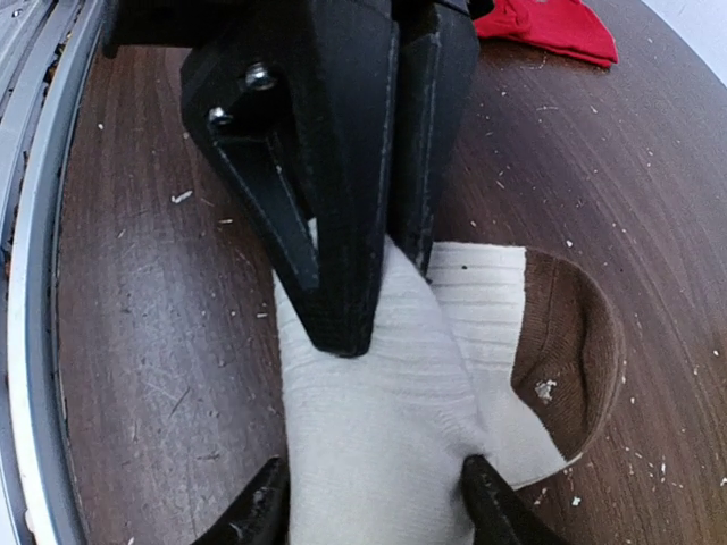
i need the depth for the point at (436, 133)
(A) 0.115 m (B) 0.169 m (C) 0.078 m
(C) 0.078 m

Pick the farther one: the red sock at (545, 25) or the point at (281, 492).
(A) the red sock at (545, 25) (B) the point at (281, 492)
(A) the red sock at (545, 25)

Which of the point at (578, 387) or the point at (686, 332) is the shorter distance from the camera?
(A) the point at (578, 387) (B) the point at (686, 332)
(A) the point at (578, 387)

